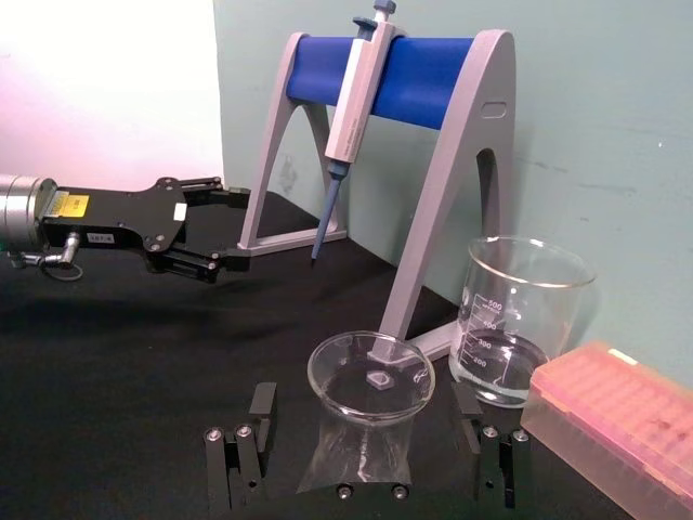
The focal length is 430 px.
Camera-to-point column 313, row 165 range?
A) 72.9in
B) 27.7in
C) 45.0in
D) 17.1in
B
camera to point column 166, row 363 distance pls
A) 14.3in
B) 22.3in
A
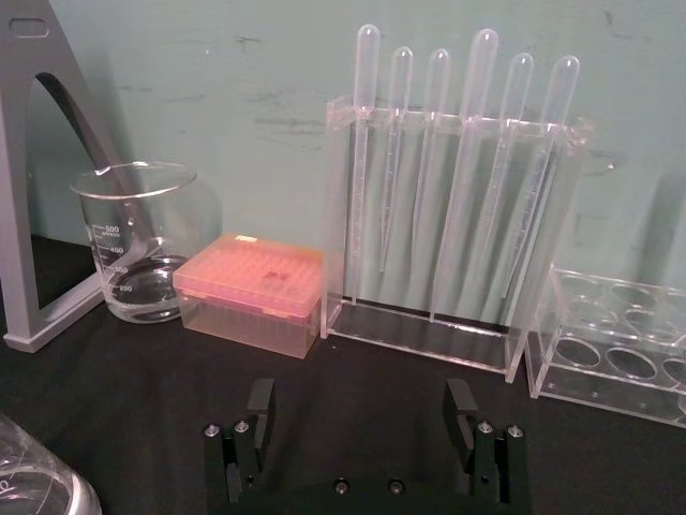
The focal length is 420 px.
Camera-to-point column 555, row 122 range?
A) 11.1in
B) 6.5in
A
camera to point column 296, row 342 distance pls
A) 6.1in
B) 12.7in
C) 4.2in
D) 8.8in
B
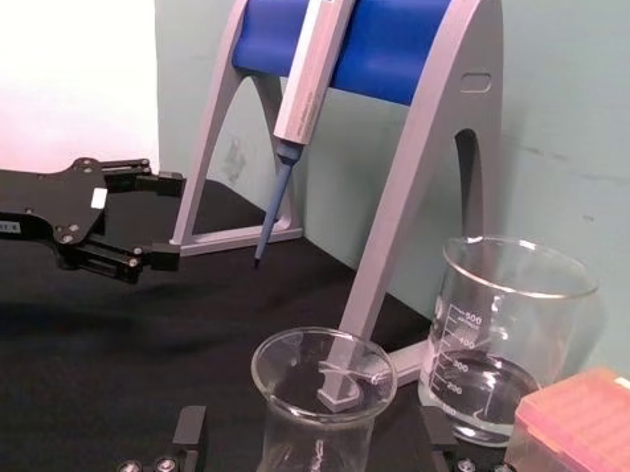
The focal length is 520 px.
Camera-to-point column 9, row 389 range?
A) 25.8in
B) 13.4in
B
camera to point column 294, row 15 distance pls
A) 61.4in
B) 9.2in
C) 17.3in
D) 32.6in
C
